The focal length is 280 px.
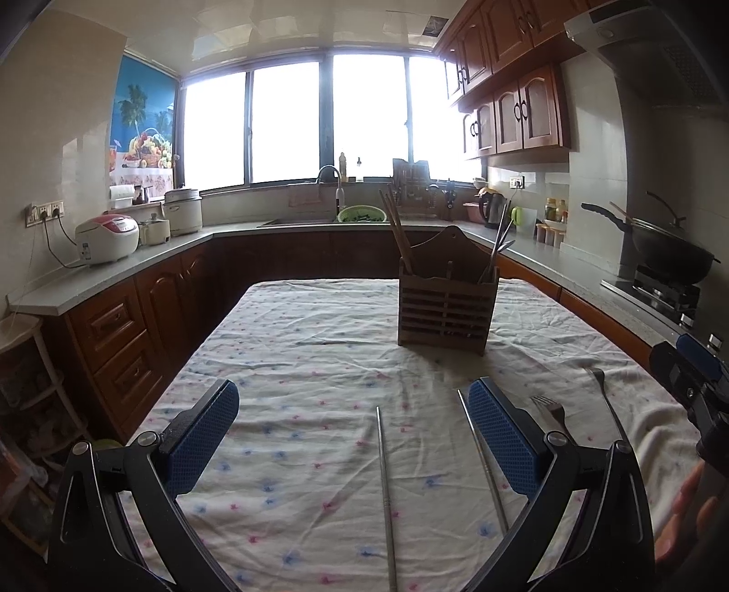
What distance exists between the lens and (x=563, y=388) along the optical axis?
0.301 meters

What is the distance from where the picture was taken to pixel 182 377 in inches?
13.76

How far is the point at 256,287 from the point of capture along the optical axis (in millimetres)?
713

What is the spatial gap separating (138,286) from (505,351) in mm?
1212

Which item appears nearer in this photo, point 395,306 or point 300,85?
point 395,306

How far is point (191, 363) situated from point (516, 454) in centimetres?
44.0

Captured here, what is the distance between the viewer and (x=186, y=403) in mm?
300

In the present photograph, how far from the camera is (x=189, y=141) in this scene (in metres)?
1.950

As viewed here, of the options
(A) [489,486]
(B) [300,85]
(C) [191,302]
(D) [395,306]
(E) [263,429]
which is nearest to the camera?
(A) [489,486]

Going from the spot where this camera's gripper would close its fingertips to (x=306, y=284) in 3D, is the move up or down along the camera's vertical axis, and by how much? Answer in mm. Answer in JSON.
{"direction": "up", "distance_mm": 73}

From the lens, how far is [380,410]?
30.7 centimetres

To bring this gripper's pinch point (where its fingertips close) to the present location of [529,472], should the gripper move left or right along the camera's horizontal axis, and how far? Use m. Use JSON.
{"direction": "right", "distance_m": 0.052}

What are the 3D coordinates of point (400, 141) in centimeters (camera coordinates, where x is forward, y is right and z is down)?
(201.2, 40.3, -128.2)

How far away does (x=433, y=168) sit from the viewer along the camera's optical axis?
6.796 ft

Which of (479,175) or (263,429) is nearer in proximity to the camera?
(263,429)

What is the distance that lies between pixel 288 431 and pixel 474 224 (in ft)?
5.834

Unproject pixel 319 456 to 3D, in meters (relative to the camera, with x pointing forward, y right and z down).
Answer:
(0.244, -0.030, 0.153)

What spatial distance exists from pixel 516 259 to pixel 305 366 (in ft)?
2.835

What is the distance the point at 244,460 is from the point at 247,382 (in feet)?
0.436

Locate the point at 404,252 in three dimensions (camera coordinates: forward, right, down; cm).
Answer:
(39.4, 7.7, -6.6)

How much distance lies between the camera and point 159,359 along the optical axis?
1.015 meters

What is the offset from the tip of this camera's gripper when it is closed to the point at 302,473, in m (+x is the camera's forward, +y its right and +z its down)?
(0.092, -0.044, 0.128)

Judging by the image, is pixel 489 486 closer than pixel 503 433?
No

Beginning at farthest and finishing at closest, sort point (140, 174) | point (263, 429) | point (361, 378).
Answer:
point (140, 174)
point (361, 378)
point (263, 429)

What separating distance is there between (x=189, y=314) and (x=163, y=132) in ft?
5.580

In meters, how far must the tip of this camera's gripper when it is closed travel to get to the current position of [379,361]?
0.279

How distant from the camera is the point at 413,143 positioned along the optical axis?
2012mm
